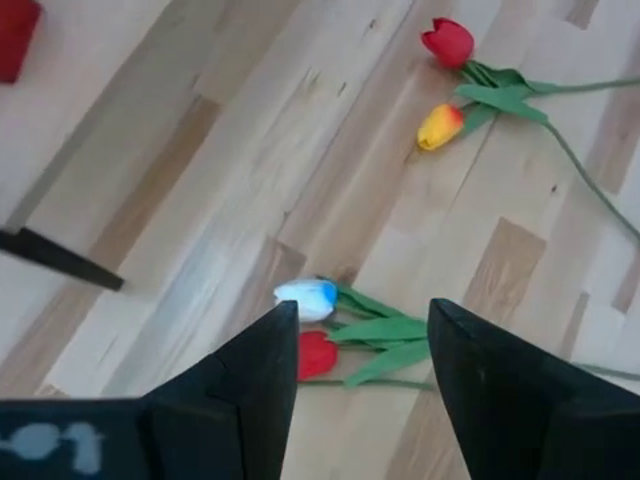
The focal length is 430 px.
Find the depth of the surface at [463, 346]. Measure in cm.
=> roughly 8.3 cm
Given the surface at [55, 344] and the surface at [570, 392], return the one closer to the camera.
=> the surface at [570, 392]
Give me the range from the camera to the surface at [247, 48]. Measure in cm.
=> roughly 40.8 cm
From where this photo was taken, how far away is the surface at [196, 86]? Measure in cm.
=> roughly 39.7 cm
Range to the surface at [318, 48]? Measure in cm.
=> roughly 41.2 cm
